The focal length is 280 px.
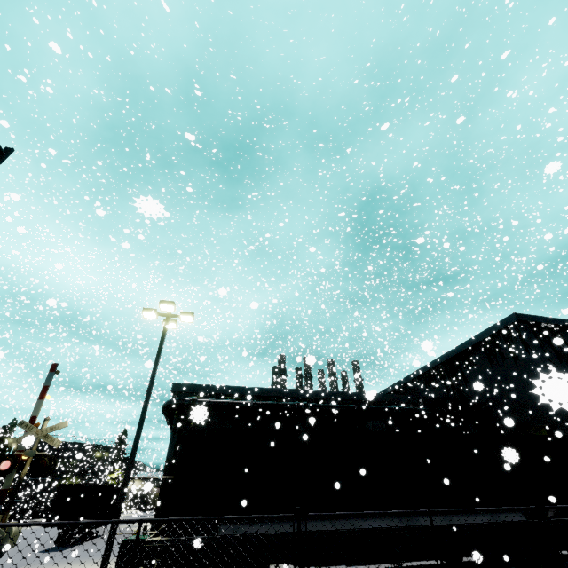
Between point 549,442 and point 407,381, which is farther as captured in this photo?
point 407,381

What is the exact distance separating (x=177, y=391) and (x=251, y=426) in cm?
729

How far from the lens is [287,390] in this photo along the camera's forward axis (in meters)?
25.8

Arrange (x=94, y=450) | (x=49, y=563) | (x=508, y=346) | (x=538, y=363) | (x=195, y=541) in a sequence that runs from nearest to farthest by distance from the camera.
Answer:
(x=195, y=541) < (x=49, y=563) < (x=538, y=363) < (x=508, y=346) < (x=94, y=450)

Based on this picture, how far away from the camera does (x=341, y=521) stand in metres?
8.39

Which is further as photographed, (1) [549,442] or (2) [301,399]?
(2) [301,399]

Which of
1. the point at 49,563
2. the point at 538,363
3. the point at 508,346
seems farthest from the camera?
the point at 508,346

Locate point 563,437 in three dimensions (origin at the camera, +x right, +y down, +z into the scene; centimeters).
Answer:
(1164, 638, 1184)

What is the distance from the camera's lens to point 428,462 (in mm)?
10023

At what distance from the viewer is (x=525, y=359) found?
2608cm

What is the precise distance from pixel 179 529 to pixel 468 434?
10.5 metres

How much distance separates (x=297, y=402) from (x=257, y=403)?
3.77 meters

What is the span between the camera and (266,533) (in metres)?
7.75

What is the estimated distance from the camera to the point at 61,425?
12.0m

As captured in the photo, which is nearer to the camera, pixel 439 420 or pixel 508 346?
pixel 508 346

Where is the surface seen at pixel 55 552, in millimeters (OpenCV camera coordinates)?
(-14585, 17134, 18125)

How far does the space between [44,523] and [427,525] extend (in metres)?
10.1

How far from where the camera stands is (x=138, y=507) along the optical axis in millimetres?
58031

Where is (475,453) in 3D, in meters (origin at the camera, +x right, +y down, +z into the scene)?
(7.11, 6.32, 10.56)

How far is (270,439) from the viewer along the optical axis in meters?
9.34

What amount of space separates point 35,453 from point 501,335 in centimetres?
3626

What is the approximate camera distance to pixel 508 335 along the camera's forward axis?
2795 centimetres

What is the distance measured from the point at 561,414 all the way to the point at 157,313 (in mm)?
30828
